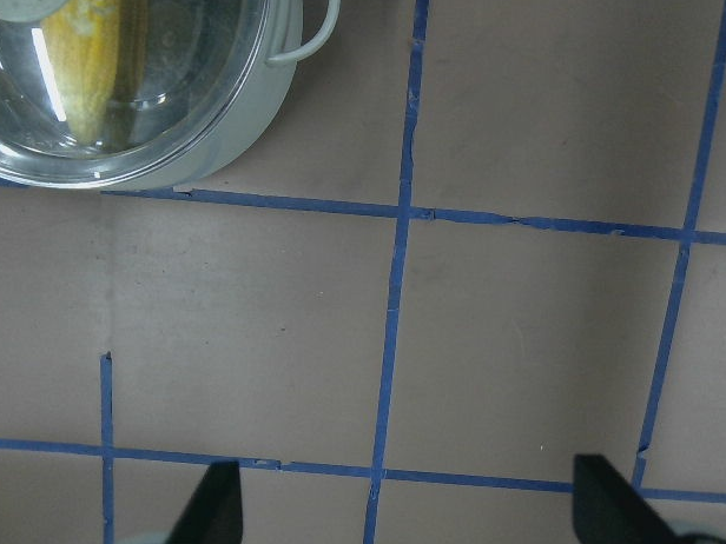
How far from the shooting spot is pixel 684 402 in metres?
0.495

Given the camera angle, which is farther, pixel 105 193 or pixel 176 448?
pixel 176 448

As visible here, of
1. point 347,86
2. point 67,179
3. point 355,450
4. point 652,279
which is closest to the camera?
point 67,179

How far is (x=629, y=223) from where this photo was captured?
460mm

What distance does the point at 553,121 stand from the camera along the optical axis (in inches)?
17.44

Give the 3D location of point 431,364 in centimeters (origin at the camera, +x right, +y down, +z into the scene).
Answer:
(6.2, 8.3, 48.9)

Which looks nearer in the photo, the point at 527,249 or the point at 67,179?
the point at 67,179

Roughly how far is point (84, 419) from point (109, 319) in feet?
0.330

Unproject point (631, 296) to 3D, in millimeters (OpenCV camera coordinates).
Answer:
(232, 21, 474)

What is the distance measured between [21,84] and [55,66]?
0.029 metres

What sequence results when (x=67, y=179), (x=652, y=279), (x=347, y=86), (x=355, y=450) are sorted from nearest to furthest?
1. (x=67, y=179)
2. (x=347, y=86)
3. (x=652, y=279)
4. (x=355, y=450)

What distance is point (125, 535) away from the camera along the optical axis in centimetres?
53.2

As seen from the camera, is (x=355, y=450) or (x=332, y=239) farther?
(x=355, y=450)

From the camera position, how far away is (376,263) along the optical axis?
470 mm

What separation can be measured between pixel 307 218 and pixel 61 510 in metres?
0.373

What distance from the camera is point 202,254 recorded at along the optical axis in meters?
0.470

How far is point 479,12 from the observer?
0.425m

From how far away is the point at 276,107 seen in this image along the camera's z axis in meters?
0.391

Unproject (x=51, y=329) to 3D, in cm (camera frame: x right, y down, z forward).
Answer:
(-28.1, 5.2, 49.3)

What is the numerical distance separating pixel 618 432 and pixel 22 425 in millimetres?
552

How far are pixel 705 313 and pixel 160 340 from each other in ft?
1.573

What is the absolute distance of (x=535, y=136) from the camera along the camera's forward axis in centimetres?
44.5

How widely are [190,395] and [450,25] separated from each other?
0.386 metres
